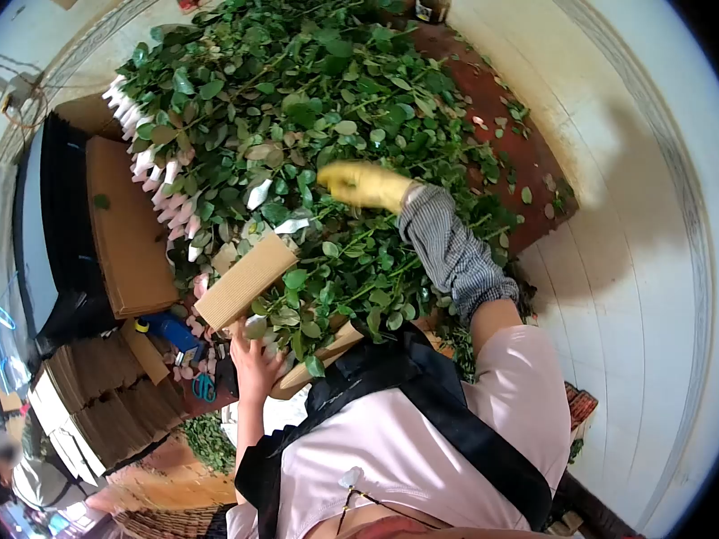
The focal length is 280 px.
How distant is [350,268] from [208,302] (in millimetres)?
283

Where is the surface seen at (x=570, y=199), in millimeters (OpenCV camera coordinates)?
(715, -230, 708)

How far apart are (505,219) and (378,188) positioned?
410 mm

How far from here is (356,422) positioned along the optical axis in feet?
0.833

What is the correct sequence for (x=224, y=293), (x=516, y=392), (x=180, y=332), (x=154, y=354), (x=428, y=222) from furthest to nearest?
(x=180, y=332) → (x=154, y=354) → (x=224, y=293) → (x=428, y=222) → (x=516, y=392)

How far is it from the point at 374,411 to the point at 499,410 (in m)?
0.124

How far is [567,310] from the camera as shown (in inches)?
41.58

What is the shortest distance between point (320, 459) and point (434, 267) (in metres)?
0.313

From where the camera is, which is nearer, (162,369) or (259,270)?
(259,270)

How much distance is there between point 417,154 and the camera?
0.670 metres

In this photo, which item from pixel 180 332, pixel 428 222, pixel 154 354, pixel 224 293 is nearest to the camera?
pixel 428 222

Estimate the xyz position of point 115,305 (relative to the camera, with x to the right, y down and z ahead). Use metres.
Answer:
(-0.529, 0.081, 0.423)

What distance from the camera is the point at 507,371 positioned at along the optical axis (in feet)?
0.710

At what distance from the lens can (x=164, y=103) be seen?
0.461m

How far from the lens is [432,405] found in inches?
8.71

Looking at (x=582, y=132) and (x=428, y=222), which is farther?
(x=582, y=132)

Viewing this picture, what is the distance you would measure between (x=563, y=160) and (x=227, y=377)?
48.24 inches

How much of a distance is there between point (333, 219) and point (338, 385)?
0.378m

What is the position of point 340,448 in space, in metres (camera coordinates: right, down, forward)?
(-0.015, 0.177, 0.231)

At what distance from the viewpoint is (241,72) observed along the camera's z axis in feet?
1.574

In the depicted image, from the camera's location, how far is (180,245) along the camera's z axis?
643 millimetres

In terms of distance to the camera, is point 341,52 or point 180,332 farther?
point 180,332

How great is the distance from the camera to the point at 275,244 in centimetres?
46.1
